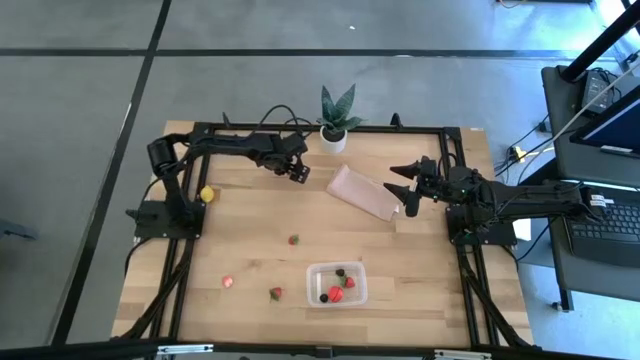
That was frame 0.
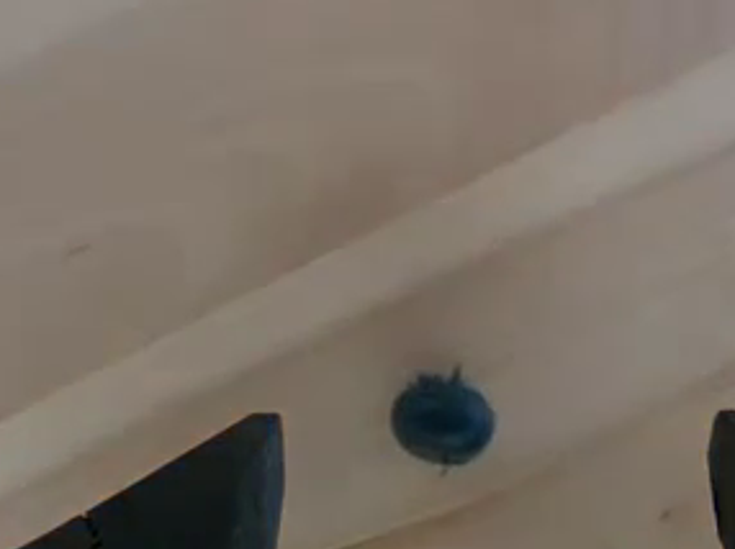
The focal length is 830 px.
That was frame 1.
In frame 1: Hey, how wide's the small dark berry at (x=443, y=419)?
0.016 m.
